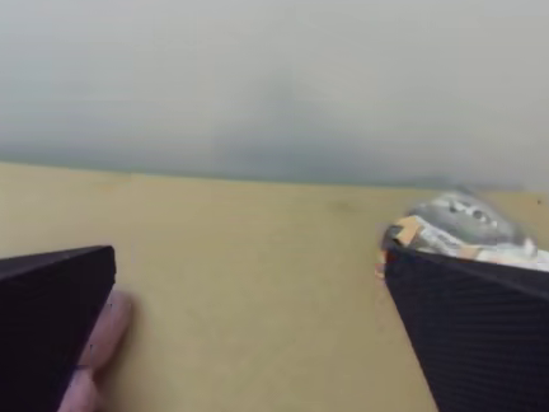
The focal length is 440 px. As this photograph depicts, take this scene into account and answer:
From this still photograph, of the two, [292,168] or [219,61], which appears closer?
[219,61]

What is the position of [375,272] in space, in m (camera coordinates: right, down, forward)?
(0.108, 0.073, 0.457)

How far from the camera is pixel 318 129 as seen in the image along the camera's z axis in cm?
56.3

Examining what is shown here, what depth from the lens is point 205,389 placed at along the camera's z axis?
0.35 meters

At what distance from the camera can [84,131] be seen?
0.57 meters

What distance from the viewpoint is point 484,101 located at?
20.86 inches

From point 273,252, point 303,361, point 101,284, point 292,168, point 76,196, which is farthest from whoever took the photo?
point 292,168

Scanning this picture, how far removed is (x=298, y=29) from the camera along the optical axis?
0.48 metres

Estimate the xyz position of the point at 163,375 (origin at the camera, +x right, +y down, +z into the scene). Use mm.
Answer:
(-97, 154, 363)

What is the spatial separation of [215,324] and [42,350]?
1.136 ft

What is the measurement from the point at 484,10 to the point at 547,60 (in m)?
0.13

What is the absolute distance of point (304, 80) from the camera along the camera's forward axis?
520mm

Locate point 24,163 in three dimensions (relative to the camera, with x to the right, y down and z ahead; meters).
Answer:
(-0.396, -0.058, 0.612)

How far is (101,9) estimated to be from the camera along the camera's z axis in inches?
18.18

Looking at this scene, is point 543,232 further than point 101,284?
Yes

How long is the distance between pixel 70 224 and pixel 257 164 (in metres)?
0.26

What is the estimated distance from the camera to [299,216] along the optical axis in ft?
1.70

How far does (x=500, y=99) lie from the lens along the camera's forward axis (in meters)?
0.53

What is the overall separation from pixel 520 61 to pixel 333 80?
258 mm

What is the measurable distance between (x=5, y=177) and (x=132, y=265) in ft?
0.92

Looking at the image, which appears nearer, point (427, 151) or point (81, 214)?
point (81, 214)

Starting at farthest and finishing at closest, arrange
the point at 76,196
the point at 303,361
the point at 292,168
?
the point at 292,168 → the point at 76,196 → the point at 303,361

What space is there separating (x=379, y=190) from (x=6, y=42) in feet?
1.78
